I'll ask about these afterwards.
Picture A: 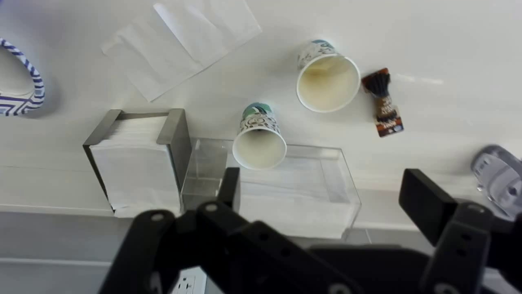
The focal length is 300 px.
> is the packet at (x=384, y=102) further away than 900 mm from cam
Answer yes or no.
no
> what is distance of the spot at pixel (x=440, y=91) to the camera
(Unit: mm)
556
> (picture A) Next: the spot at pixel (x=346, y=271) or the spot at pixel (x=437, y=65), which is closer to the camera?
spot at pixel (x=346, y=271)
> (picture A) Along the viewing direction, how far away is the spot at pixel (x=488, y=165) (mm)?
612
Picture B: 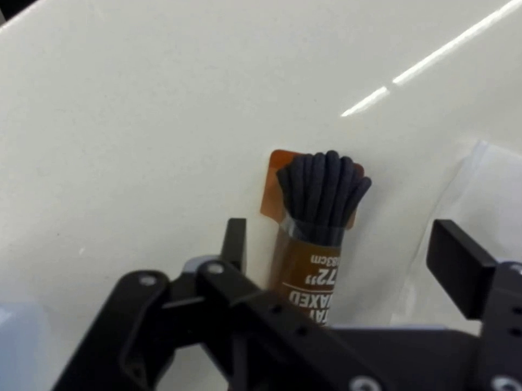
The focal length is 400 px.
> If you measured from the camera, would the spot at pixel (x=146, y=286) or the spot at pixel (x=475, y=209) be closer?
spot at pixel (x=146, y=286)
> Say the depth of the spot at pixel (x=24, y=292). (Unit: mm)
200
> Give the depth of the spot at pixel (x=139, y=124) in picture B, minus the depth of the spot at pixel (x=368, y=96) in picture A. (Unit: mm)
-365
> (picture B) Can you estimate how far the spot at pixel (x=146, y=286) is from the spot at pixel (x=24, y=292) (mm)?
129
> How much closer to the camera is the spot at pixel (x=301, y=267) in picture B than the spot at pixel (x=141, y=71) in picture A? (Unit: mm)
338
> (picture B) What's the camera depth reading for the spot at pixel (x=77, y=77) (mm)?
188
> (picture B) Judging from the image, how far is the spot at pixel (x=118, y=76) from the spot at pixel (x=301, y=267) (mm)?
124
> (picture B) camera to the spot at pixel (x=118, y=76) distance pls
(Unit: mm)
189
